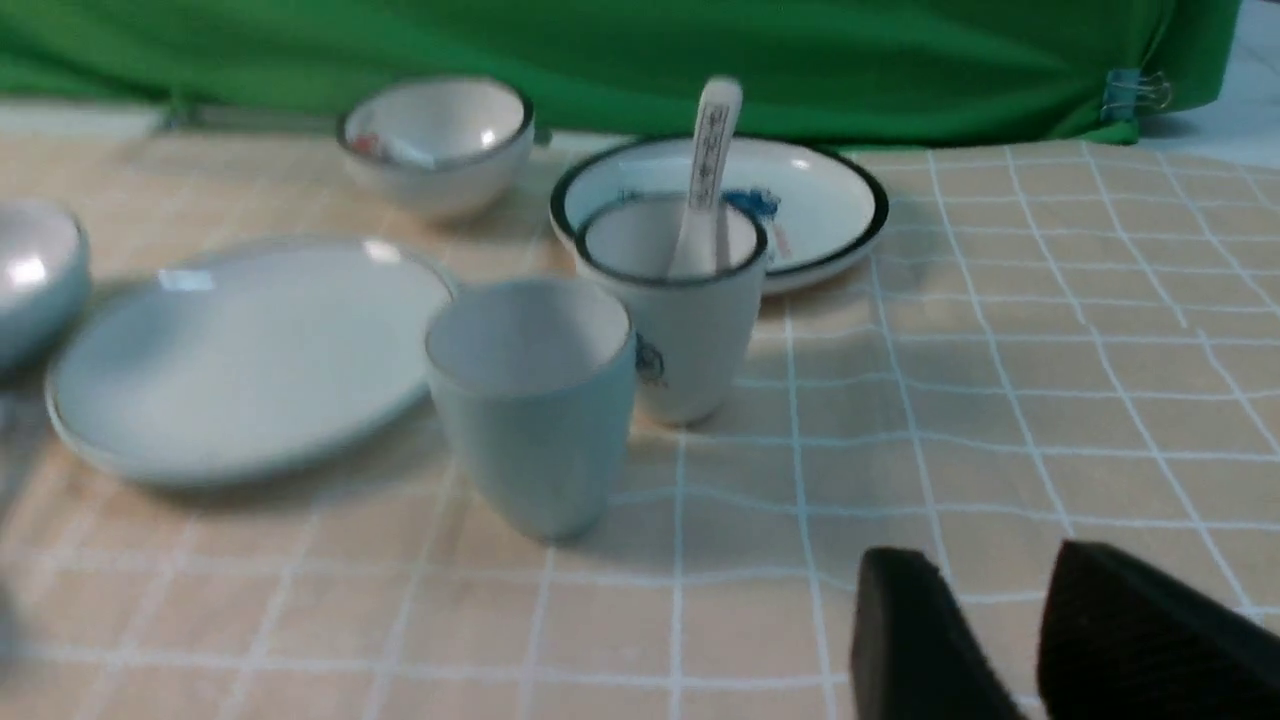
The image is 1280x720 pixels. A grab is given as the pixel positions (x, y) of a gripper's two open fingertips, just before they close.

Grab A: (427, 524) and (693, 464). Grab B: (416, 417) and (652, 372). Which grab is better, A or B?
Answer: B

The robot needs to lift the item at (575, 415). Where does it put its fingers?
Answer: [[411, 412], [659, 377]]

